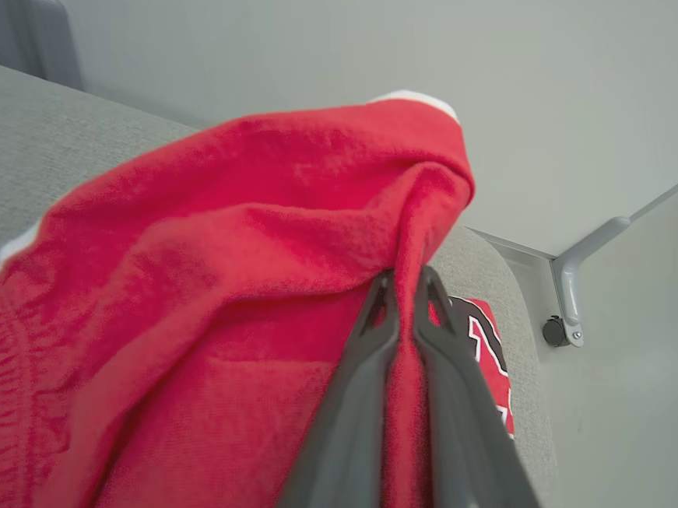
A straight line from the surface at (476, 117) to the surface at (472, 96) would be 0.038 m long.
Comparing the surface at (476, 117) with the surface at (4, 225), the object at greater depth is the surface at (476, 117).
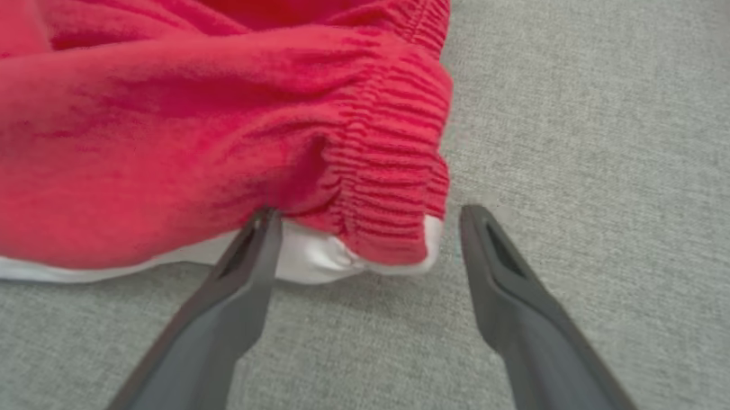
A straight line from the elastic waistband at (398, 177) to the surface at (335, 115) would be 0.018 m long.
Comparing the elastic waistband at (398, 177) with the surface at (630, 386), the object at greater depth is the surface at (630, 386).
